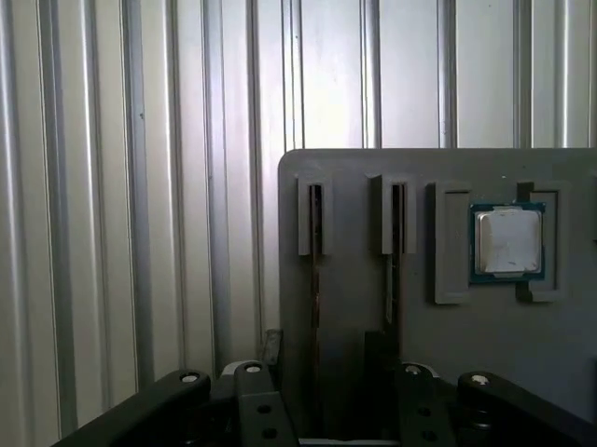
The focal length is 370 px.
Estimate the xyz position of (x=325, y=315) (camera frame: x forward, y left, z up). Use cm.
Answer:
(17.9, -1.3, -4.3)

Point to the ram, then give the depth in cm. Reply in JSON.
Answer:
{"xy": [315, 269], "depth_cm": 17.3}

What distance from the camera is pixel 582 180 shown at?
181 mm

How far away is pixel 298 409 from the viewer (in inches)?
7.11

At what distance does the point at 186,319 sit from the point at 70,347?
61mm

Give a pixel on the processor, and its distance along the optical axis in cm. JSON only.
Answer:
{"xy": [508, 243], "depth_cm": 17.0}

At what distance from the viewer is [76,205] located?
0.183m

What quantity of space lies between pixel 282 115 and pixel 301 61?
0.029 metres

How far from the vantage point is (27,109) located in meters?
0.181

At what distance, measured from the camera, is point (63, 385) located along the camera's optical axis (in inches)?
7.35

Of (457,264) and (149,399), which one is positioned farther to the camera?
(457,264)

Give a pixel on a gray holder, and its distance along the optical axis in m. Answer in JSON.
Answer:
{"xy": [354, 168], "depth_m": 0.177}

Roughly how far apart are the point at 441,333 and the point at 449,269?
0.034 m

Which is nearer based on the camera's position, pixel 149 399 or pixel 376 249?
pixel 149 399

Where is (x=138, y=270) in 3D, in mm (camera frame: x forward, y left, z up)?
(186, 81, -22)

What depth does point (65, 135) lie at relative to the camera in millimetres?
182

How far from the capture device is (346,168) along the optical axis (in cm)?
17.7

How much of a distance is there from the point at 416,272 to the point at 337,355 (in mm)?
56

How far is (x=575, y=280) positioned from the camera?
0.601 feet
